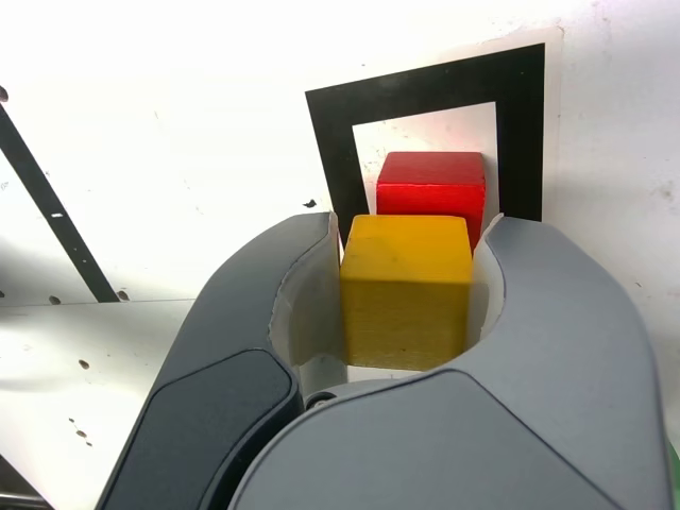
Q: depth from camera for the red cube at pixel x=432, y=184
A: Around 144 mm.
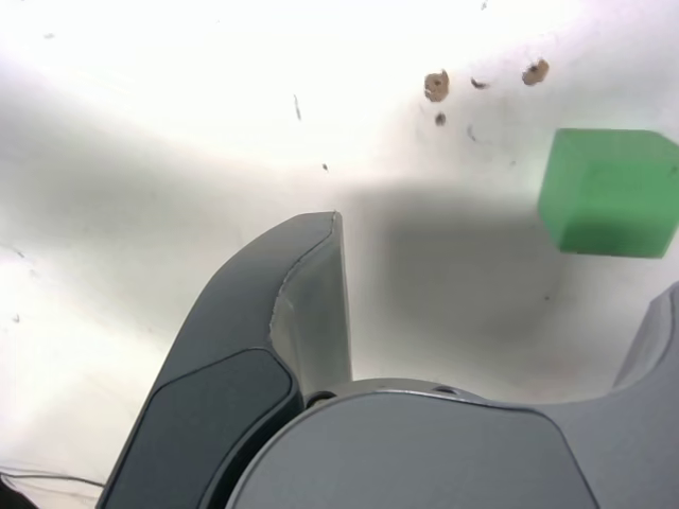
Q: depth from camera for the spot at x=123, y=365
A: Around 335 mm.
